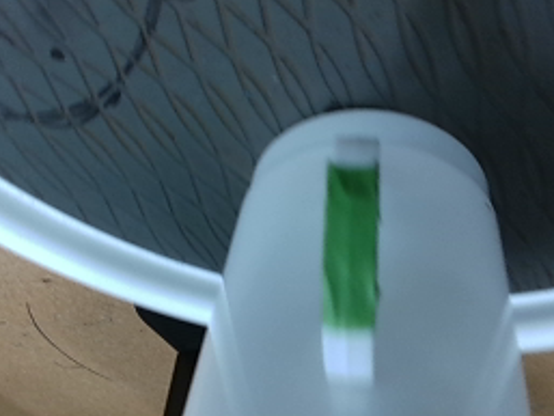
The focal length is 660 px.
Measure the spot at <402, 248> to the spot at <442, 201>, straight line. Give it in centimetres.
2.1 cm
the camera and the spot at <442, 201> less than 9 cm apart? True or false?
False.
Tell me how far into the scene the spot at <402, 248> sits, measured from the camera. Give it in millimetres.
The spot at <402, 248> sits about 129 mm away.
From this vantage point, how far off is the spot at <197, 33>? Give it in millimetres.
Roughly 150 mm.
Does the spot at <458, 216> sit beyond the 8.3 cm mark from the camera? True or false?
True.
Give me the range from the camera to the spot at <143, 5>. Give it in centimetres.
The depth is 14.7 cm.
